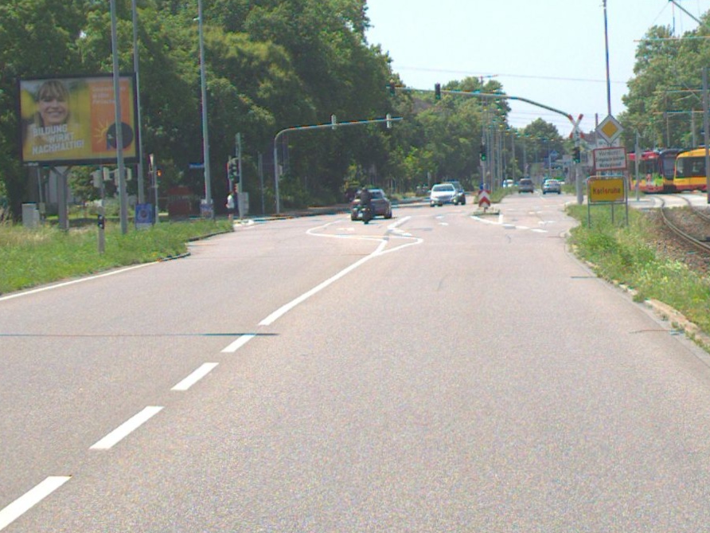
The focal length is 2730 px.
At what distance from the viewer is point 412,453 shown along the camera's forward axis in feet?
50.8

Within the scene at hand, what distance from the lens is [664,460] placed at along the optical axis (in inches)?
602

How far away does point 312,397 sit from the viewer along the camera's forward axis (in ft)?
62.7

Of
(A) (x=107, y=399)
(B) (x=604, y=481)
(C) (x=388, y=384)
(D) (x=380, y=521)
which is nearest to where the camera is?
(D) (x=380, y=521)

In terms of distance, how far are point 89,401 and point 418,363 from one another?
437cm

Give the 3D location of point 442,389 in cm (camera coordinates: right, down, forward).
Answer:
(64, 89, 1993)

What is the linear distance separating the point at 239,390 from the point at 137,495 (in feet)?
20.4

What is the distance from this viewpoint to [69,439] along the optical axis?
16253mm

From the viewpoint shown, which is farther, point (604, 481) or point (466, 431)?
point (466, 431)

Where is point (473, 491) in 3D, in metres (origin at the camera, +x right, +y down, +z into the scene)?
(0.59, 1.12, 13.59)

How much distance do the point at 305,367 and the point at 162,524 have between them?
989 cm

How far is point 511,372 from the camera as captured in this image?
21710 mm

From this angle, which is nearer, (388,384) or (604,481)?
(604,481)

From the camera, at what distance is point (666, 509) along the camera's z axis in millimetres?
12814

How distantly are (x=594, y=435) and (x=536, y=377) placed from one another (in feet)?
15.3

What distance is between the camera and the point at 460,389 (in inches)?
785

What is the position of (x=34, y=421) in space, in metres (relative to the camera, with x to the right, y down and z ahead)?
(-2.04, 0.98, 17.47)

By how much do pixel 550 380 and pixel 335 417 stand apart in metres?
3.57

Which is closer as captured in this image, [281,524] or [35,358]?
[281,524]

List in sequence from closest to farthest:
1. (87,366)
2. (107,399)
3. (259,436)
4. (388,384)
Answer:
(259,436) → (107,399) → (388,384) → (87,366)

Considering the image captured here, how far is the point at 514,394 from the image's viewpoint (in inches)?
769

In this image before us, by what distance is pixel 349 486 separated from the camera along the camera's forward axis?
13781 mm

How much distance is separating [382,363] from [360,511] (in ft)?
32.5
